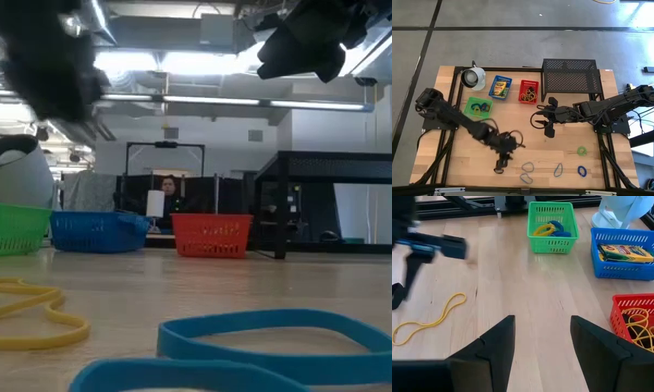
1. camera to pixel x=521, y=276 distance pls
From the viewpoint of this photo, pixel x=521, y=276 is 39.1cm away.
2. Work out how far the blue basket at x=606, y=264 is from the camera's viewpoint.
The distance from the camera to the blue basket at x=606, y=264 is 33.9cm.
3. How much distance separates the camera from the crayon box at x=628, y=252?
In camera coordinates, the crayon box at x=628, y=252 has a depth of 37.3cm.
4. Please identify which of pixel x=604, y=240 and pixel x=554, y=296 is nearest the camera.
Weighing pixel x=604, y=240 against pixel x=554, y=296 for camera distance, the nearer is pixel x=554, y=296.
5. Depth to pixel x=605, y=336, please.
Looking through the camera, pixel x=605, y=336 is about 7.5cm away.
